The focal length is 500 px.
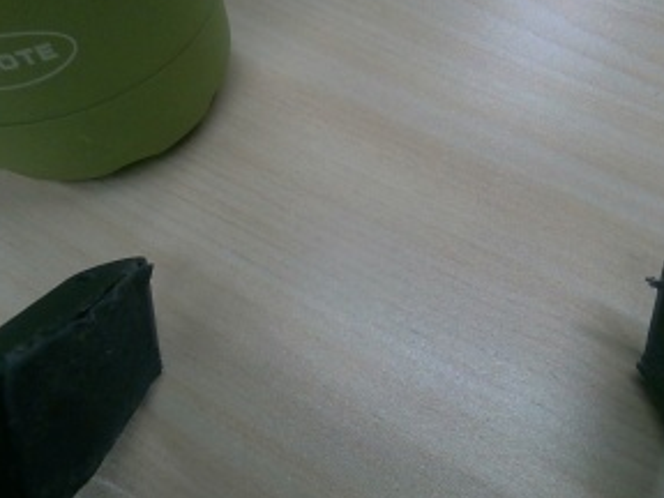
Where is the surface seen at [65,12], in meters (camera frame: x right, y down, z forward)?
(-0.041, -0.037, 0.078)

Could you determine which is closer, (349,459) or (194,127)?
(349,459)

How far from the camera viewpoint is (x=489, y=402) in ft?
0.31

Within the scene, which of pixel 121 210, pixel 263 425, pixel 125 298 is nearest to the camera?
pixel 125 298

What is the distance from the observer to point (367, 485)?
89 millimetres

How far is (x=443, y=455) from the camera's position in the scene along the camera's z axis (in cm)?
9.0

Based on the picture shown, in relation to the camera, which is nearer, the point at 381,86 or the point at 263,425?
the point at 263,425

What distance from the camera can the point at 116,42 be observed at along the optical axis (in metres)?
0.09

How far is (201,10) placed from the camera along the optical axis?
10.2 cm

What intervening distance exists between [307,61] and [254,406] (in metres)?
0.09

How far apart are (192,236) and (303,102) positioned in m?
0.04

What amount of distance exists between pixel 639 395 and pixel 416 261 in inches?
1.96

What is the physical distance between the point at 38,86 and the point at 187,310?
0.159 feet

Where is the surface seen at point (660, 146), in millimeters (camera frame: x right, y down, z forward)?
(80, -25, 118)

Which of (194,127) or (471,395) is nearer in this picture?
(471,395)

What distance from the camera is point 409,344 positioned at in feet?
0.33

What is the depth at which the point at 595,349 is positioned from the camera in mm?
97

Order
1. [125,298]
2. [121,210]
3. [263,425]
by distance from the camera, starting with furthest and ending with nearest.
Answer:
[121,210], [263,425], [125,298]

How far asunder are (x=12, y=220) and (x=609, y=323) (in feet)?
0.43

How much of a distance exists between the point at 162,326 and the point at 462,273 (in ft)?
0.20

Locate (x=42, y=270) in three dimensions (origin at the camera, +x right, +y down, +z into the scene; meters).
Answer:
(-0.061, 0.005, 0.109)

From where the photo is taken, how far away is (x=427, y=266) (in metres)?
0.11

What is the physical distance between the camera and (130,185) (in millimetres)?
117
